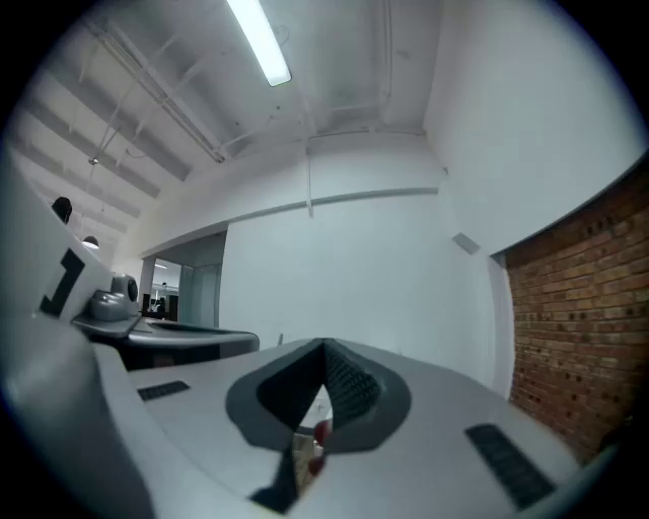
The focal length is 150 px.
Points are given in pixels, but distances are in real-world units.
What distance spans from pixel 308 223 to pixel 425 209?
3.404ft

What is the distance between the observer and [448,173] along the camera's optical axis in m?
1.12

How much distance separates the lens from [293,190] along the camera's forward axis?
1.41m

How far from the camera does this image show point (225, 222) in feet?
5.09

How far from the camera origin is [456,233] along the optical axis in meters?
0.98

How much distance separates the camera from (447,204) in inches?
41.89

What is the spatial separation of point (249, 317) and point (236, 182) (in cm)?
160.0

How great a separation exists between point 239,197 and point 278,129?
3.373 feet

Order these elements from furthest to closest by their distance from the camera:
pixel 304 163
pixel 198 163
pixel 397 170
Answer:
pixel 198 163 → pixel 304 163 → pixel 397 170

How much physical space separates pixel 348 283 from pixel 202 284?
3269 mm

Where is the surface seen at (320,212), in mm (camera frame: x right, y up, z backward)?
(-35, 443, -1342)

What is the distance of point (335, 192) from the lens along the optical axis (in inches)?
51.44

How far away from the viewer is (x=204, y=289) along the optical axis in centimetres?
272.9

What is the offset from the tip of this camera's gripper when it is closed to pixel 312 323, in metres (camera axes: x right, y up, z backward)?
(-0.084, -0.420, -1.009)

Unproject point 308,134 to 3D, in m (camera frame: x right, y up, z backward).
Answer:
(-0.196, 1.553, -1.552)

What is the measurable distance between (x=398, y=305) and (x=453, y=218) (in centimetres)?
84.9

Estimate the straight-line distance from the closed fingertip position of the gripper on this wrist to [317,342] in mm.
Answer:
8

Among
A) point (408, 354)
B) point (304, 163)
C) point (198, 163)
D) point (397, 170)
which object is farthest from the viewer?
point (198, 163)

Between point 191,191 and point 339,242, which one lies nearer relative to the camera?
point 339,242

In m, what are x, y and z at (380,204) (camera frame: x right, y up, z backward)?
(0.486, 0.500, -1.247)

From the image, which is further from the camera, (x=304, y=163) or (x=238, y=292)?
(x=304, y=163)

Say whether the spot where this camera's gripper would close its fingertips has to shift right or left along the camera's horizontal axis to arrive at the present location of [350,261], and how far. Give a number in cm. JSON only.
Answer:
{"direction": "right", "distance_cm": 20.4}

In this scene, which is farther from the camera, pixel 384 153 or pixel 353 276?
pixel 384 153

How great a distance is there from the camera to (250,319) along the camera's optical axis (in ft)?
4.01

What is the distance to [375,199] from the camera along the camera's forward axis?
4.158 feet

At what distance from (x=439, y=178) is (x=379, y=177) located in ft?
1.95

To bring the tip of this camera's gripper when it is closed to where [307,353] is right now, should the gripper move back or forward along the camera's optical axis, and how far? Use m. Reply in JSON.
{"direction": "back", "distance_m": 0.021}
